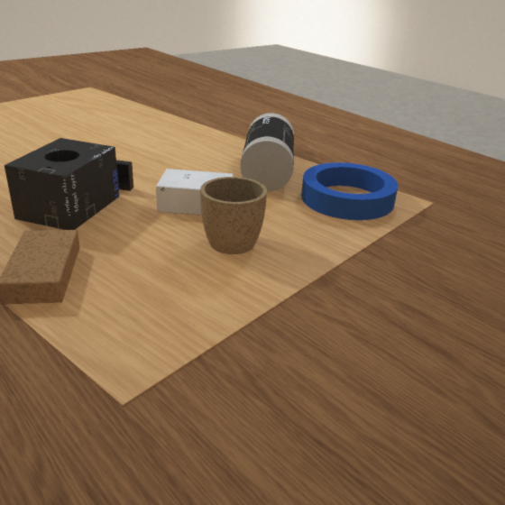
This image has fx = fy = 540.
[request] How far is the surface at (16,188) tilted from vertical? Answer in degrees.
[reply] 0
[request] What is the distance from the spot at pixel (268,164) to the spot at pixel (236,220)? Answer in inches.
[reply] 6.1
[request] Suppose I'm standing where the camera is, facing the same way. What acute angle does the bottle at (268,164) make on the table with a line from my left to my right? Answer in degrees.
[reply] 86
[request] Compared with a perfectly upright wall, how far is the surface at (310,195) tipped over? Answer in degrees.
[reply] 0
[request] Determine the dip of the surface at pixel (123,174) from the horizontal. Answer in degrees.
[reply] 90
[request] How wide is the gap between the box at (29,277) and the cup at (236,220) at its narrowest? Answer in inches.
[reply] 4.4
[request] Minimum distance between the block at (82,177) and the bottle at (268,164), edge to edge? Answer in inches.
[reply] 5.3
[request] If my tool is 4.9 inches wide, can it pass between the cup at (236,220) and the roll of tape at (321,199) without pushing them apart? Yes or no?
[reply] no
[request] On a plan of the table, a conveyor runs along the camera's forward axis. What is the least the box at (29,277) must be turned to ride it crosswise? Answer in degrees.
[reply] 84
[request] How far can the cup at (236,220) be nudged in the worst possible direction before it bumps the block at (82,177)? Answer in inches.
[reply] 4.7
